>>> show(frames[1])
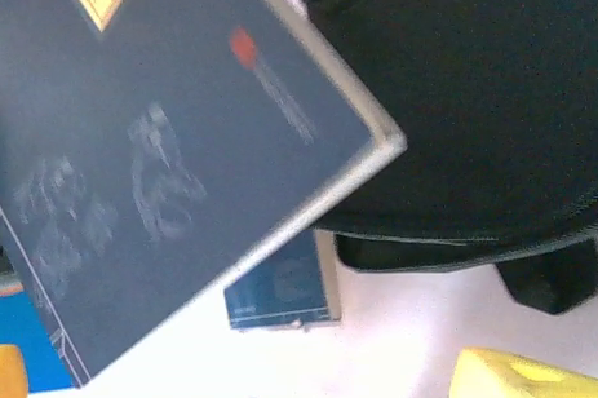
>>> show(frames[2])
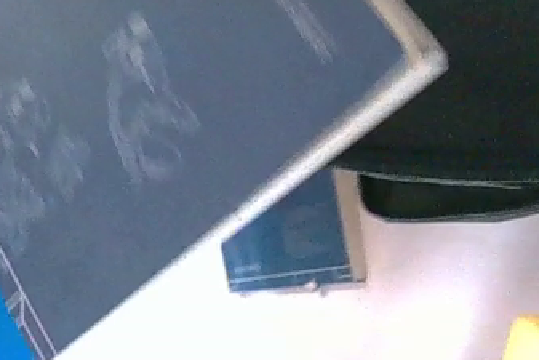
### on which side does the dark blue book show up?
left

